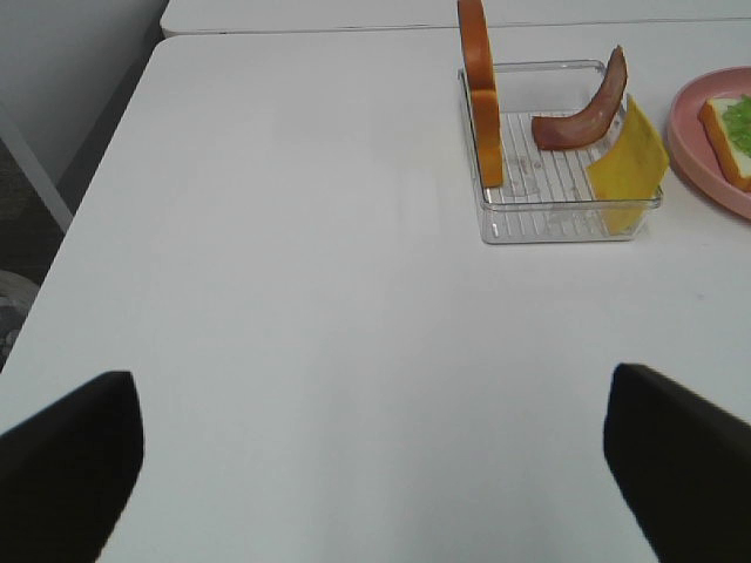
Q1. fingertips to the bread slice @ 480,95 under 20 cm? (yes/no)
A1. No.

